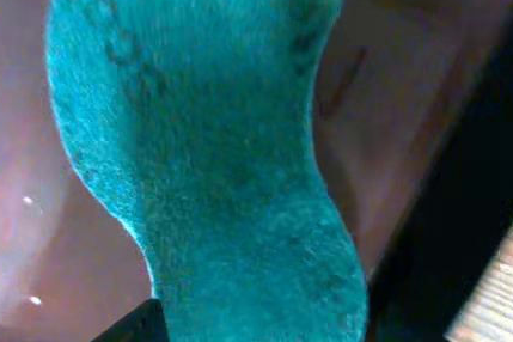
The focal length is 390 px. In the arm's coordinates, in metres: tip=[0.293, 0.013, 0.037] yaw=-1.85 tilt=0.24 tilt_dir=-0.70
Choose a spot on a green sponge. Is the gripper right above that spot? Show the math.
Green sponge: pixel (183, 60)
Where the gripper would land: (265, 293)
Offset right in the image: about -0.020 m
Offset up in the image: about 0.061 m
Image right, in the arm's axes = (cos(yaw), sin(yaw)) = (cos(-1.85), sin(-1.85)) = (-0.276, -0.961)
Image up, in the arm's axes = (-sin(yaw), cos(yaw)) = (0.961, -0.276)
Move = offset right * image right + offset up * image up = -0.020 * (-0.276, -0.961) + 0.061 * (0.961, -0.276) = (0.064, 0.002) m
Target = tip + move = (0.293, 0.013) + (0.064, 0.002) = (0.357, 0.015) m
Distance to move = sqrt(0.064^2 + 0.002^2) = 0.064 m
Lined up (within 0.02 m)? 0.064 >= 0.02, so no
